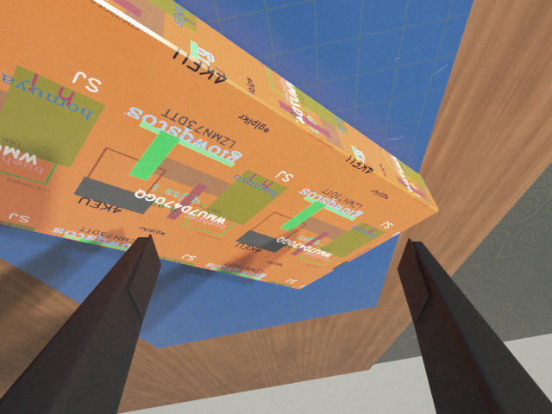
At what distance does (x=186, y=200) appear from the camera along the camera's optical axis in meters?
0.153

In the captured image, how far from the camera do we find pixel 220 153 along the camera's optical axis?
0.438 feet

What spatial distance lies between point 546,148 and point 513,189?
0.040 metres

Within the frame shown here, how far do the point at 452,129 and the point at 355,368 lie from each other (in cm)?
66.8

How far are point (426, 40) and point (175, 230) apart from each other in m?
0.137

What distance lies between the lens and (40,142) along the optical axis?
11.7 cm

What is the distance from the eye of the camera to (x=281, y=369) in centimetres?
62.4

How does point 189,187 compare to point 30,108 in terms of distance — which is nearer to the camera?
point 30,108

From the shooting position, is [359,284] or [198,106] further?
[359,284]

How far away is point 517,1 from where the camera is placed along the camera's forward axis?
0.133 metres

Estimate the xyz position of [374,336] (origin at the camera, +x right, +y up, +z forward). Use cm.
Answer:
(14.9, -19.6, 53.0)

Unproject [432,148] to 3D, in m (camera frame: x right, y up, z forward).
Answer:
(0.087, 0.032, 0.195)

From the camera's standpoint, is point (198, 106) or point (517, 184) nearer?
point (198, 106)

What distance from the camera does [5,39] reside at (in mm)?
90

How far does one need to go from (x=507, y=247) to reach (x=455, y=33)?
2.179 metres

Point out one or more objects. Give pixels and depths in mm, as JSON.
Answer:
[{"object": "box", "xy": [184, 146], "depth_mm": 128}]

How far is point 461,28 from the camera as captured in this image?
0.136m

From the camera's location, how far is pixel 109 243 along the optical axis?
0.171 meters
